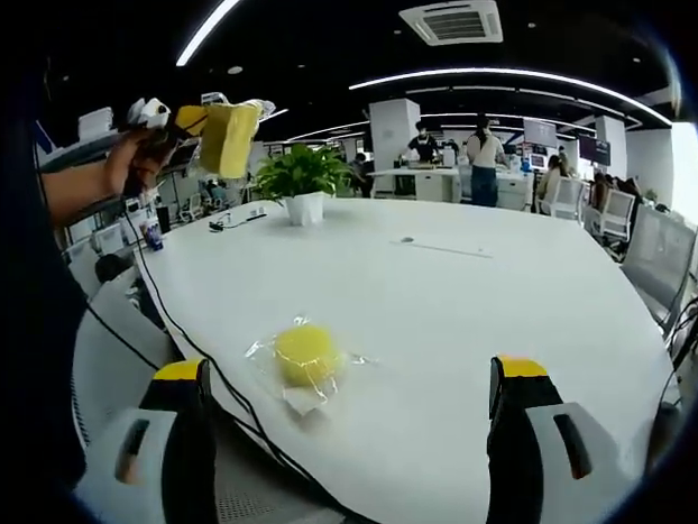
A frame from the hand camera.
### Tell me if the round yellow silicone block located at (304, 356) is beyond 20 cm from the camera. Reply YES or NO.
YES.

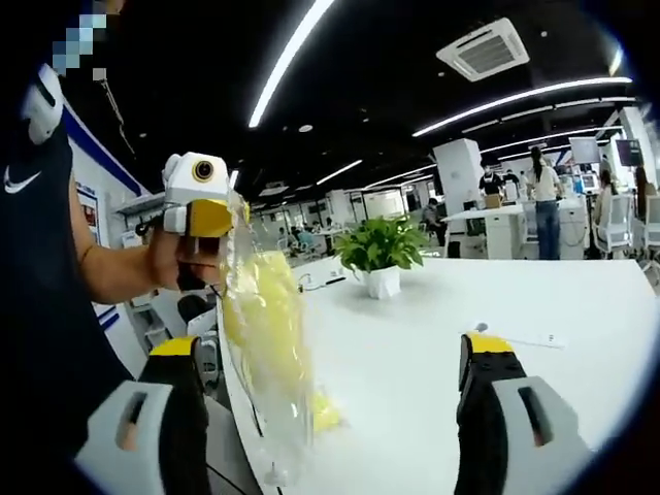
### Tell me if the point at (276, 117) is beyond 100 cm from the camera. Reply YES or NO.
YES.

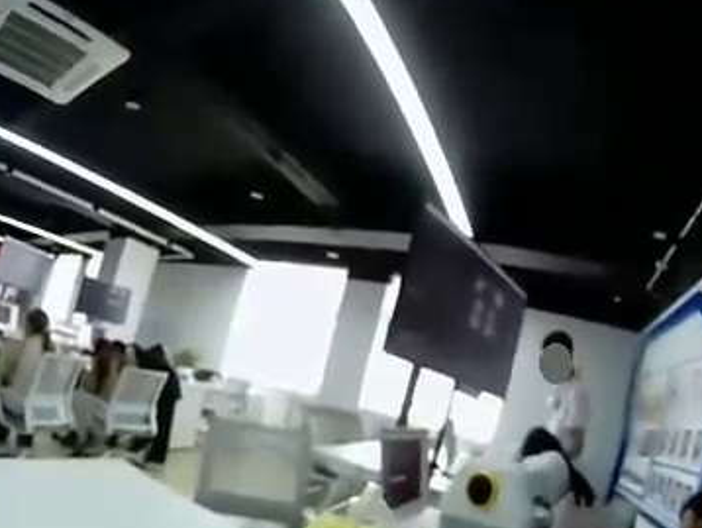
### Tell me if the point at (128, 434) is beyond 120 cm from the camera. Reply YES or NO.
YES.

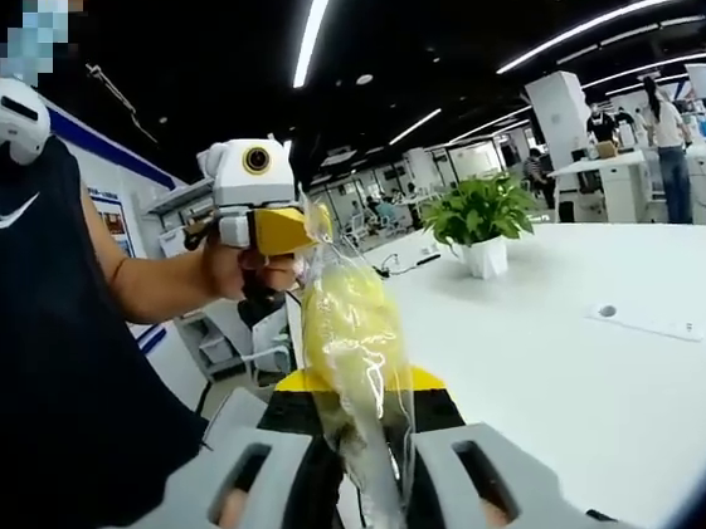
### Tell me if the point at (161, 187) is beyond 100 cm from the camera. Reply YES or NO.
YES.

